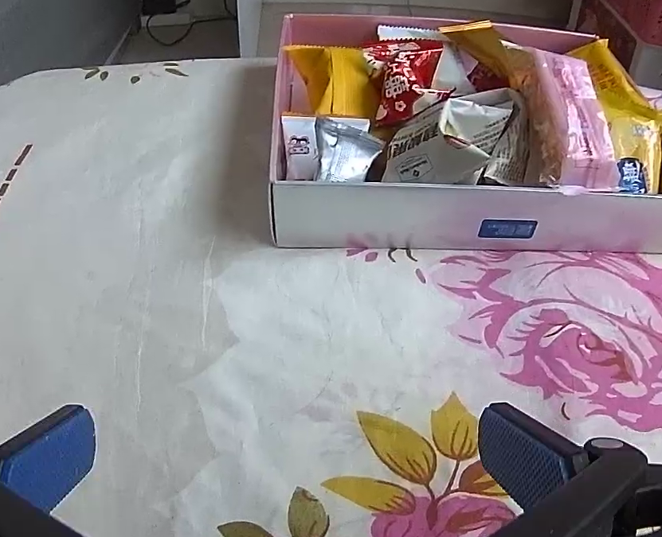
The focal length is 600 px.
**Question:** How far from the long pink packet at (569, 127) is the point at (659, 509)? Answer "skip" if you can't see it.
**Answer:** 243 mm

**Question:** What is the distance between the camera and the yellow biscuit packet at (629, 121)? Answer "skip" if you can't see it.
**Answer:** 322 mm

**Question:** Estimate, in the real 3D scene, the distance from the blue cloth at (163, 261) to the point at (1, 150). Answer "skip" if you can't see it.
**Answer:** skip

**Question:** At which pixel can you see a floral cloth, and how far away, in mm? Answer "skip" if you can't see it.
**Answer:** (148, 287), 298 mm

